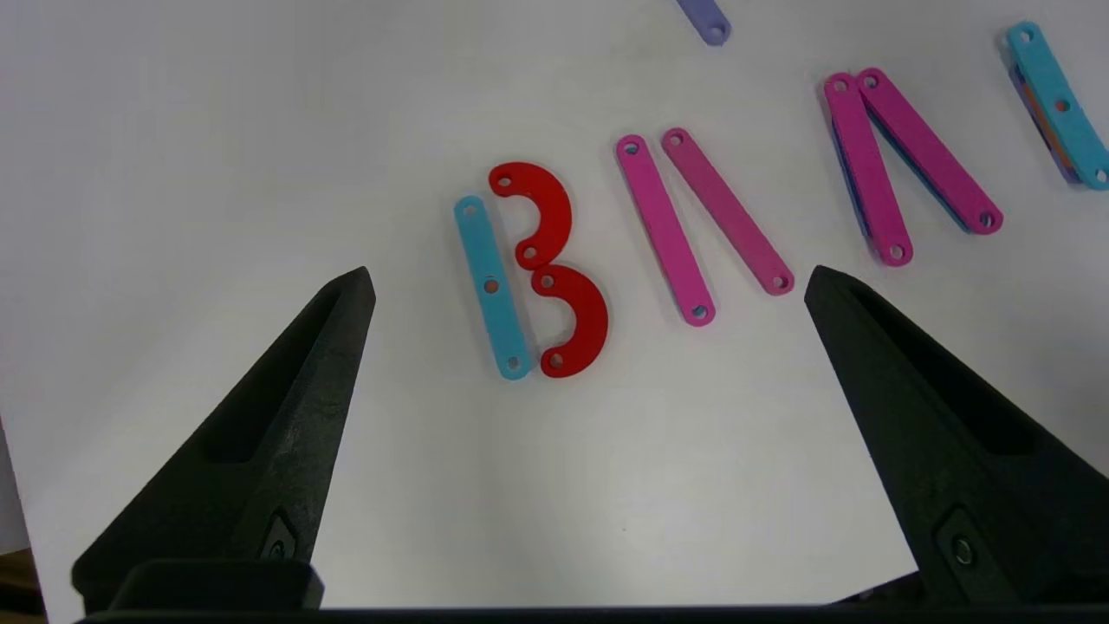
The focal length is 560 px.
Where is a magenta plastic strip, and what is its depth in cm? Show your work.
Location: (922, 146)
Endpoints: (860, 74), (993, 231)
Apparent size = sqrt((993 - 860)^2 + (231 - 74)^2) = 206 px
Actual size ≈ 12.9 cm
Depth = focal length * actual size / apparent size = 560 * 12.9 / 206 = 35.1 cm
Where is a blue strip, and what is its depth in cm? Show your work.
Location: (475, 228)
Endpoints: (465, 198), (518, 379)
Apparent size = sqrt((518 - 465)^2 + (379 - 198)^2) = 189 px
Actual size ≈ 12.0 cm
Depth = focal length * actual size / apparent size = 560 * 12.0 / 189 = 35.6 cm
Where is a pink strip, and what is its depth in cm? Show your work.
Location: (633, 157)
Endpoints: (625, 136), (704, 325)
Apparent size = sqrt((704 - 625)^2 + (325 - 136)^2) = 205 px
Actual size ≈ 13.1 cm
Depth = focal length * actual size / apparent size = 560 * 13.1 / 205 = 35.8 cm
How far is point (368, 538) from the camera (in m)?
0.345
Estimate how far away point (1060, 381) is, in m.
0.341
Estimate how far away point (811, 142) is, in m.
0.365
